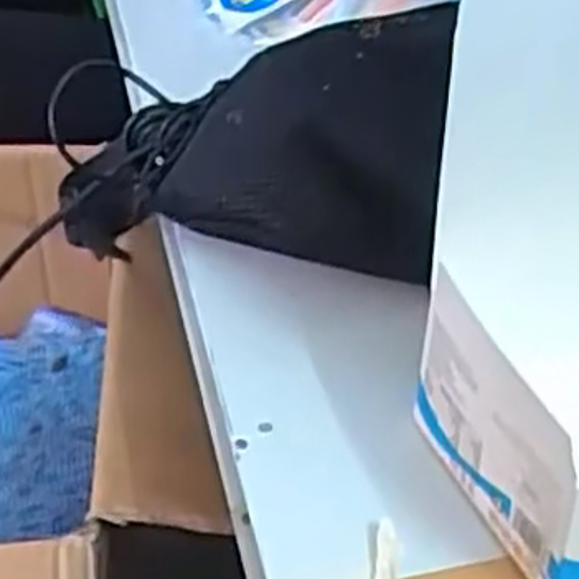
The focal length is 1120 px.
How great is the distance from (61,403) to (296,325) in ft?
1.161

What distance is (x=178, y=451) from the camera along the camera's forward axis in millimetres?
559

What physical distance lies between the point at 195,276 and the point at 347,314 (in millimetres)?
75

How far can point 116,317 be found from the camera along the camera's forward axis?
2.129ft

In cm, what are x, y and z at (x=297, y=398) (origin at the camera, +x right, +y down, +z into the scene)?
(0.4, 5.1, 52.0)

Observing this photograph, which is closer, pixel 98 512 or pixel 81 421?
pixel 98 512

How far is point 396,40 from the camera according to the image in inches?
21.67

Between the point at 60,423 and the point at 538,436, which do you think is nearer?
the point at 538,436

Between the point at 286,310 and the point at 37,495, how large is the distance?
1.048ft

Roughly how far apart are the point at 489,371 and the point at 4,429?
522 mm

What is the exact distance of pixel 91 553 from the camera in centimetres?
54.5

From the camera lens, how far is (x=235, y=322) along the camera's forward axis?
535mm

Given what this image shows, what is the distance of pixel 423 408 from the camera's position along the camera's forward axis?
45.9 cm

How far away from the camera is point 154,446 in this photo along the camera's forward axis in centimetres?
57.1

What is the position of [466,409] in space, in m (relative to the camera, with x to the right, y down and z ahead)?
(0.065, 0.044, 0.409)

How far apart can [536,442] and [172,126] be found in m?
0.258

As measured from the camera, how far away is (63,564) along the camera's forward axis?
21.30 inches

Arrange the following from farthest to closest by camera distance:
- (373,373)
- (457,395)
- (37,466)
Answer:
(37,466) > (373,373) > (457,395)

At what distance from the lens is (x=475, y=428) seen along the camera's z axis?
1.333 feet

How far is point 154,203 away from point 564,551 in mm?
276

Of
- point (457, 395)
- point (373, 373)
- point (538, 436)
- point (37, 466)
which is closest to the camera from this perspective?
point (538, 436)

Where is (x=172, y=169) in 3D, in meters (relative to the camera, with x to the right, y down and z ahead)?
(-0.056, -0.058, 0.547)
